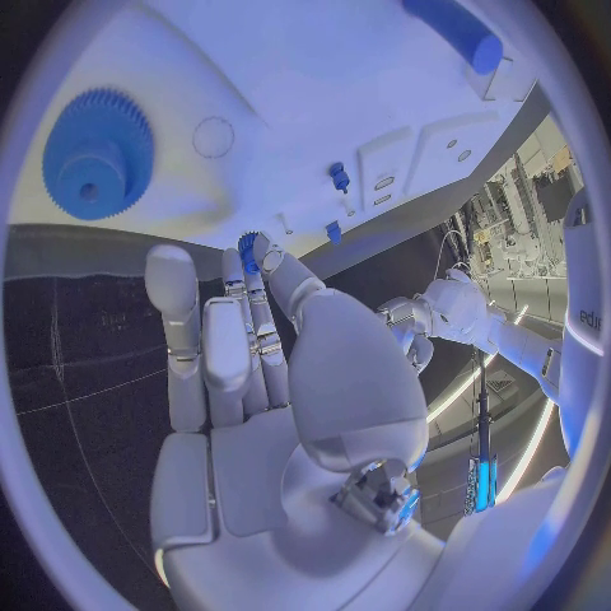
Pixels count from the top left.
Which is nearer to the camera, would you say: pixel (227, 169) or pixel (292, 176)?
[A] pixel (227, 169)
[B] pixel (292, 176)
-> [A]
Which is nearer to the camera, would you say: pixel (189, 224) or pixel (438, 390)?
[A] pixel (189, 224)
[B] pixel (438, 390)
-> [A]
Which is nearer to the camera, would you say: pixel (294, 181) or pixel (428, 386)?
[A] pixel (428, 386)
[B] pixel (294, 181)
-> [B]
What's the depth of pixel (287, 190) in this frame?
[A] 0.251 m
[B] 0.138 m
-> [B]
